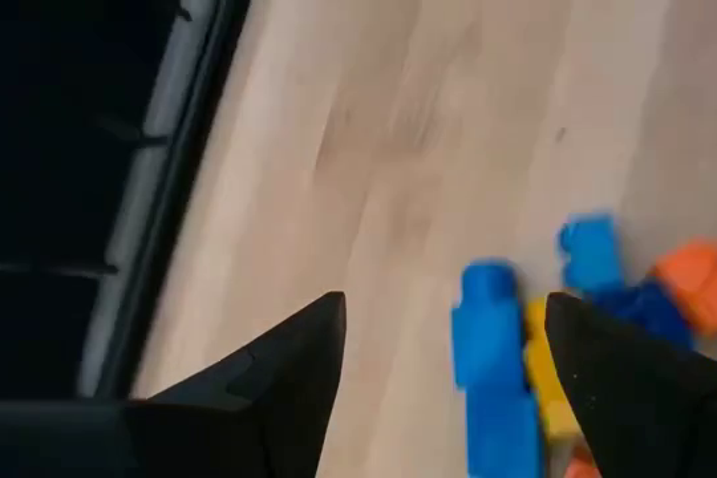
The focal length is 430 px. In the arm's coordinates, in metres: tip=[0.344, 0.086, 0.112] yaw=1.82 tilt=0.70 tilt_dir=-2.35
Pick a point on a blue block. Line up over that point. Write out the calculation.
Blue block: pixel (594, 272)
Where the gripper would land: (507, 329)
Offset right in the picture ≈ 0.037 m
Offset up in the picture ≈ 0.024 m
Picture right, in the arm's axes = (cos(yaw), sin(yaw)) = (cos(1.82), sin(1.82)) = (-0.247, 0.969)
Picture up, in the arm's axes = (-sin(yaw), cos(yaw)) = (-0.969, -0.247)
Move = offset right * picture right + offset up * picture up = 0.037 * (-0.247, 0.969) + 0.024 * (-0.969, -0.247) = (-0.032, 0.030) m
Goal = tip + move = (0.344, 0.086) + (-0.032, 0.030) = (0.312, 0.116) m
Length of the move = sqrt((-0.032)^2 + 0.030^2) = 0.044 m
Lined up to begin with (within 0.02 m)? 0.044 >= 0.02, so no
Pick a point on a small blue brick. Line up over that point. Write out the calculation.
Small blue brick: pixel (487, 312)
Where the gripper would land: (507, 329)
Offset right in the picture ≈ -0.008 m
Offset up in the picture ≈ 0.008 m
Picture right, in the arm's axes = (cos(yaw), sin(yaw)) = (cos(1.82), sin(1.82)) = (-0.247, 0.969)
Picture up, in the arm's axes = (-sin(yaw), cos(yaw)) = (-0.969, -0.247)
Move = offset right * picture right + offset up * picture up = -0.008 * (-0.247, 0.969) + 0.008 * (-0.969, -0.247) = (-0.006, -0.010) m
Goal = tip + move = (0.344, 0.086) + (-0.006, -0.010) = (0.338, 0.076) m
Length of the move = sqrt((-0.006)^2 + (-0.010)^2) = 0.012 m
Lined up to begin with (within 0.02 m)? 0.012 < 0.02, so yes
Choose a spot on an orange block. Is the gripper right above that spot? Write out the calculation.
Orange block: pixel (715, 298)
Where the gripper would land: (507, 329)
Offset right in the picture ≈ 0.078 m
Offset up in the picture ≈ 0.011 m
Picture right, in the arm's axes = (cos(yaw), sin(yaw)) = (cos(1.82), sin(1.82)) = (-0.247, 0.969)
Picture up, in the arm's axes = (-sin(yaw), cos(yaw)) = (-0.969, -0.247)
Move = offset right * picture right + offset up * picture up = 0.078 * (-0.247, 0.969) + 0.011 * (-0.969, -0.247) = (-0.030, 0.073) m
Goal = tip + move = (0.344, 0.086) + (-0.030, 0.073) = (0.314, 0.159) m
Length of the move = sqrt((-0.030)^2 + 0.073^2) = 0.079 m
Lined up (within 0.02 m)? 0.079 >= 0.02, so no
